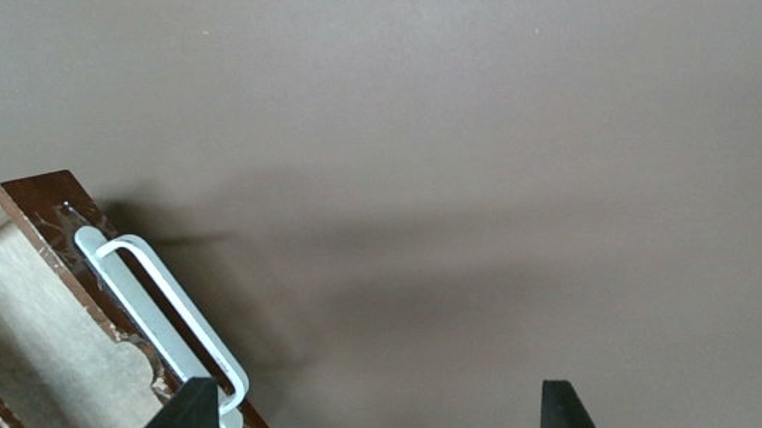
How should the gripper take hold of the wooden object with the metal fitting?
It should grasp the raised bar of the metal handle securely and pull gently, as the wood is worn.

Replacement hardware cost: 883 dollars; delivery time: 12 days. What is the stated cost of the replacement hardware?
The stated cost of the replacement hardware is 883 dollars.

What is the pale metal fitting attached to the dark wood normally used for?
Pulling something open or closed

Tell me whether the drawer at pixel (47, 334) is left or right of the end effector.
left

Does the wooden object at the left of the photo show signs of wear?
Yes, its wooden edges are visibly chipped and scuffed.

